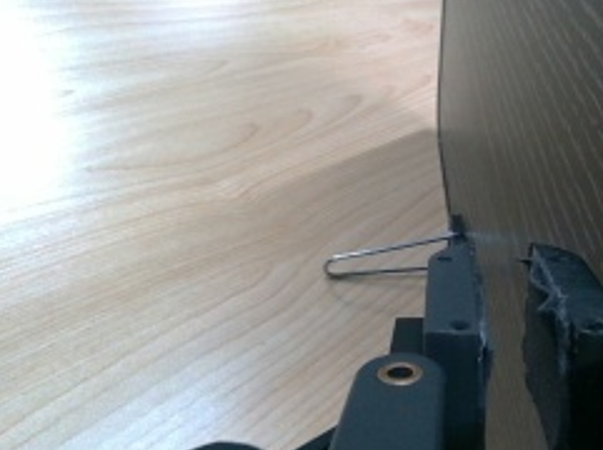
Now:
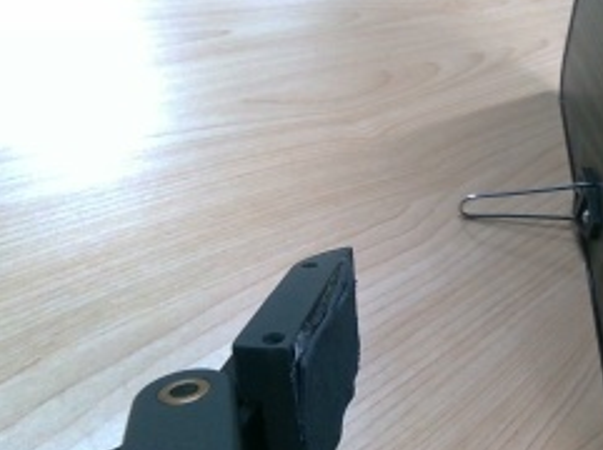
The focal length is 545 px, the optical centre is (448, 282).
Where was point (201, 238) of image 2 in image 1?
[25, 333]
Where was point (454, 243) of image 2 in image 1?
[318, 307]
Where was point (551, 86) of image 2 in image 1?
[430, 123]
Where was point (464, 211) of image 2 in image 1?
[329, 271]
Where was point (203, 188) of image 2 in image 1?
[32, 275]
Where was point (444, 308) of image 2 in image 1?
[304, 381]
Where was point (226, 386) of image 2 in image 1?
on the gripper
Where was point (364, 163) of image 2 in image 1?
[222, 228]
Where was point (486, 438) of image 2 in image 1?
out of view
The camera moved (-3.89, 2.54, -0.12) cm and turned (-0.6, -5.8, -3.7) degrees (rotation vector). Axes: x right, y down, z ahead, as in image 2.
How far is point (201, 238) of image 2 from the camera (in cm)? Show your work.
Same point in image 1: (25, 333)
Lens distortion: small
With the camera's turn undone = (25, 333) rotated by (0.6, 5.8, 3.7) degrees = (105, 300)
Parallax in x = 105 − 201 = -96 px
Pixels from centre = 105 − 448 = -343 px
Depth = (focal length × move right − pixels from centre × move ahead) ÷ parallax = (545 × (-3.89) − (-343) × (-0.12)) ÷ (-96) = (-2120.05 − 41.16) ÷ (-96) = -2161.21 ÷ (-96) = 22.5 cm
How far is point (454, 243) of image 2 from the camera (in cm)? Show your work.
Same point in image 1: (318, 307)
Lens distortion: small
With the camera's turn undone = (318, 307) rotated by (0.6, 5.8, 3.7) degrees = (374, 294)
Parallax in x = 374 − 454 = -80 px
Pixels from centre = 374 − 448 = -74 px
Depth = (focal length × move right − pixels from centre × move ahead) ÷ parallax = (545 × (-3.89) − (-74) × (-0.12)) ÷ (-80) = (-2120.05 − 8.88) ÷ (-80) = -2128.93 ÷ (-80) = 26.6 cm
